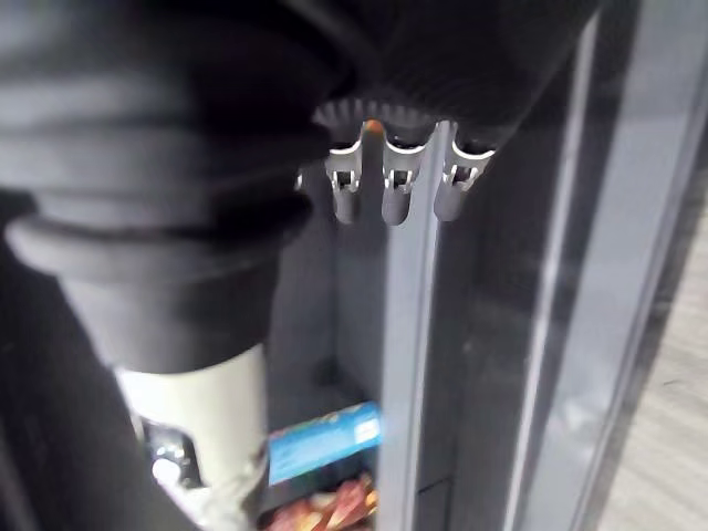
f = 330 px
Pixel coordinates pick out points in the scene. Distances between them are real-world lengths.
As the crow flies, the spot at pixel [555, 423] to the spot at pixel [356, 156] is 75 cm.
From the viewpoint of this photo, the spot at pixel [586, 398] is 60 cm away.
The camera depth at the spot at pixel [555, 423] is 66 cm.
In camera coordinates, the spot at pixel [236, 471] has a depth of 9 cm.
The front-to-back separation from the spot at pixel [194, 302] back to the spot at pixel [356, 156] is 7 cm.
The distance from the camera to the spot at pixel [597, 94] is 48 cm.
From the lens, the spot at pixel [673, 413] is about 59 cm away.
